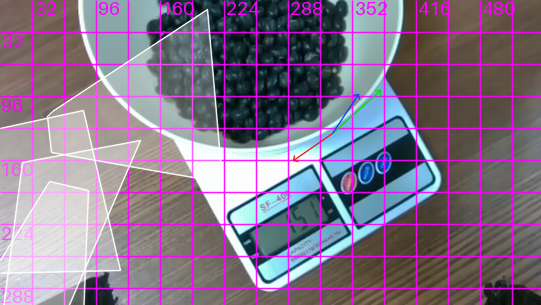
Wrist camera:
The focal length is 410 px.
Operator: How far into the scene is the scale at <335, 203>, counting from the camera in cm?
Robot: about 27.6 cm
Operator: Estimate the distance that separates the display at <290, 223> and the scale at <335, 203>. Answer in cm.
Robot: about 3.4 cm
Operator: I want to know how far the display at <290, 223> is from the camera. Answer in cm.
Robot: about 27.4 cm
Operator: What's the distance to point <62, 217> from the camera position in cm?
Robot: about 29.7 cm
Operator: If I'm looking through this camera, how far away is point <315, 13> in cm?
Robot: about 26.6 cm
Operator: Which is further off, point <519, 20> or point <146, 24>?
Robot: point <519, 20>
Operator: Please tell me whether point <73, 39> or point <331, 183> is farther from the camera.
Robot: point <73, 39>
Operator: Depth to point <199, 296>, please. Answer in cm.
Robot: about 28.5 cm
